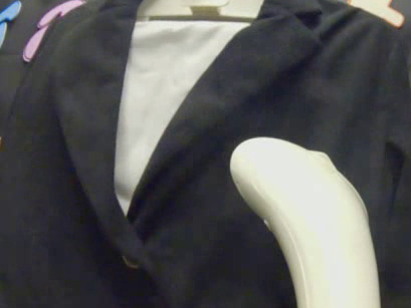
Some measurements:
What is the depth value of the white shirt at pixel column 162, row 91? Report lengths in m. About 0.269 m
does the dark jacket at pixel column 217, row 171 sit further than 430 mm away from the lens No
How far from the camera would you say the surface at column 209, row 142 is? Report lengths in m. About 0.243 m
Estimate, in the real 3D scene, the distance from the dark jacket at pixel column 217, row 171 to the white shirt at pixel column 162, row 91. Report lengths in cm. About 9.4 cm
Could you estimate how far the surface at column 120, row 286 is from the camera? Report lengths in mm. About 223 mm
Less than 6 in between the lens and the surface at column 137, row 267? No
